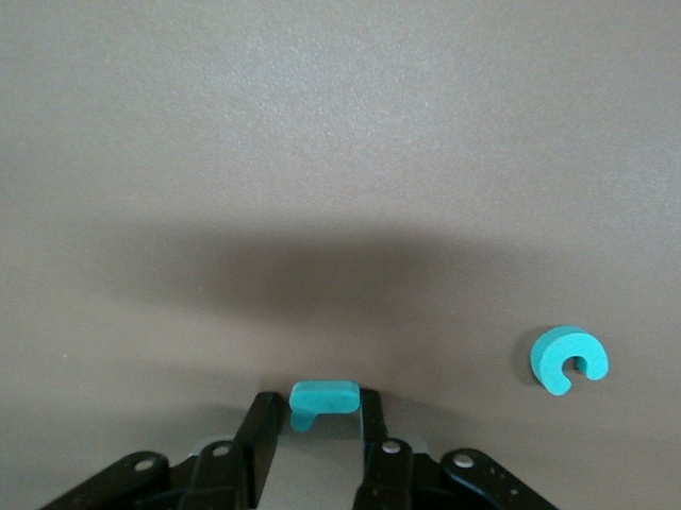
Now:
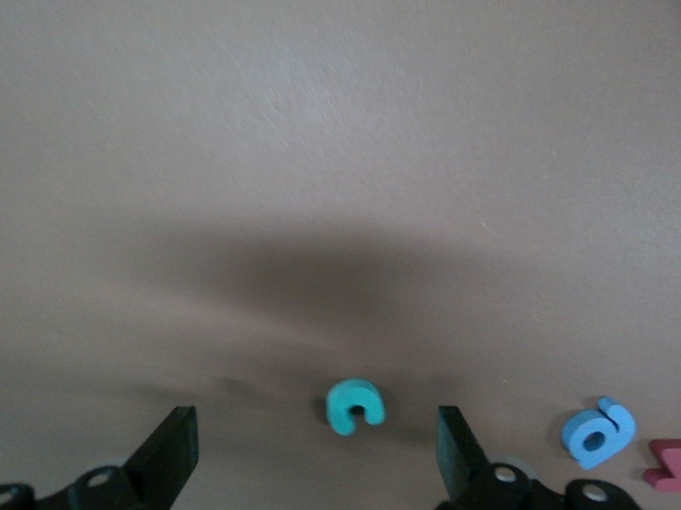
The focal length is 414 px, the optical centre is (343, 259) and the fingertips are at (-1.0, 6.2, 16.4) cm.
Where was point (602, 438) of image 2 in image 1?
out of view
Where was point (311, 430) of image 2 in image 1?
[521, 393]
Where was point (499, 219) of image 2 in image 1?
out of view
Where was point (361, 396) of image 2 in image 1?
[579, 344]
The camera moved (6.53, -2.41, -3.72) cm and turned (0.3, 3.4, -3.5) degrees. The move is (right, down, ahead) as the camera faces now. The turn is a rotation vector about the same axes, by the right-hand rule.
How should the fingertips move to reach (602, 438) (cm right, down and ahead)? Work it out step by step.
In image 1: out of view, so can't triangulate
Depth ≈ 19.3 cm
Right of the camera ≈ 12.2 cm
Down from the camera ≈ 8.5 cm
From the fingertips = (right, down, depth) − fingertips = (12.2, 8.5, 19.3) − (-1.0, 6.2, 16.4) = (13.2, 2.3, 2.9) cm
Between the fingers? no
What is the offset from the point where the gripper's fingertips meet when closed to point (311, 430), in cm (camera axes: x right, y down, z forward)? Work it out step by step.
In image 1: (521, 393)
Lens distortion: small
Corrected for the turn = (521, 393) rotated by (-0.3, -3.4, 3.5) degrees = (485, 402)
Shift in x = 485 − 311 = 174 px
Pixels from centre = 485 − 343 = 142 px
Depth = (focal length × move right − pixels from centre × move ahead) ÷ shift = (414 × 6.53 − 142 × (-3.72)) ÷ 174 = (2703.42 − (-528.24)) ÷ 174 = 3231.66 ÷ 174 = 18.6 cm
Right of the camera = (x − centre x) × depth ÷ focal length = (311 − 343) × 18.6 ÷ 414 = -1.4 cm
Down from the camera = (y − centre y) × depth ÷ focal length = (430 − 259) × 18.6 ÷ 414 = 7.7 cm
From the fingertips = (right, down, depth) − fingertips = (-1.4, 7.7, 18.6) − (-1.0, 6.2, 16.4) = (-0.4, 1.5, 2.2) cm
Between the fingers? no
